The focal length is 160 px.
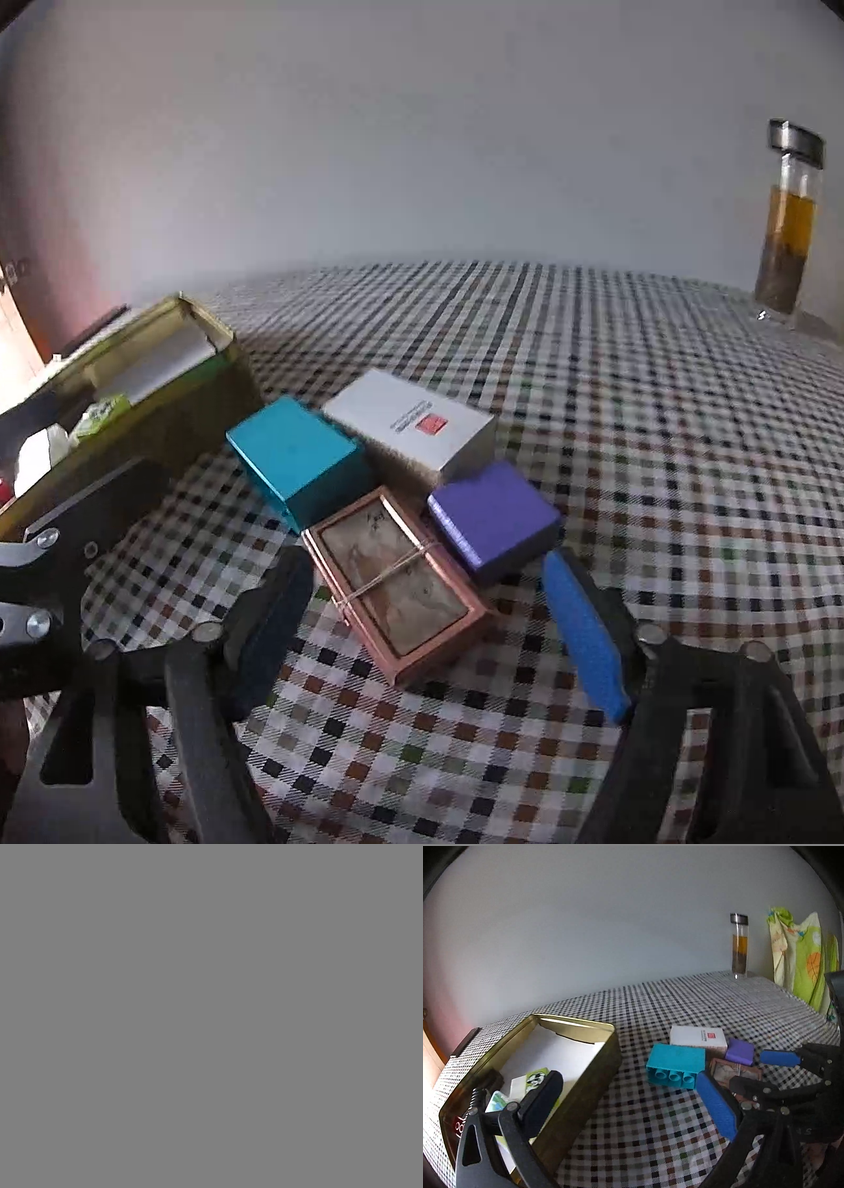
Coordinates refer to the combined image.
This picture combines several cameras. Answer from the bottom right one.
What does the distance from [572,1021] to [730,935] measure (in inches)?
21.06

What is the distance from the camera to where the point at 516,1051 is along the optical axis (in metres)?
0.232

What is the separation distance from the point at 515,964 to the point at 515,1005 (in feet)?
0.441

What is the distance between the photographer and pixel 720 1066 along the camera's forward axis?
0.508 feet

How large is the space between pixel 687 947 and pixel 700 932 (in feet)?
0.224

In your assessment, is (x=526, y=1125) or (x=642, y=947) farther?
(x=642, y=947)

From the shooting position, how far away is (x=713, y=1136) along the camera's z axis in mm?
107

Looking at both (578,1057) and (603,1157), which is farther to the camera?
(578,1057)

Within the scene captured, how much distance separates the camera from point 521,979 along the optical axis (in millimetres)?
380

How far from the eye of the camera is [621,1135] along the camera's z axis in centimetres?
12.6

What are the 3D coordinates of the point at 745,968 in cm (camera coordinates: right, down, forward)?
(37.0, -18.0, 38.7)

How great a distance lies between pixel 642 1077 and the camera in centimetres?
18.3

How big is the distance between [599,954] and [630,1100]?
14.18 inches

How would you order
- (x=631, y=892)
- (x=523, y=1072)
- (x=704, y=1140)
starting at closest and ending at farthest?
1. (x=704, y=1140)
2. (x=523, y=1072)
3. (x=631, y=892)

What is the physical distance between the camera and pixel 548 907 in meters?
0.290

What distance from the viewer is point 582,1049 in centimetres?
23.0

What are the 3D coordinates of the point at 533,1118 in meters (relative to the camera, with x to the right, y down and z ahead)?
(-0.050, 0.048, 0.062)
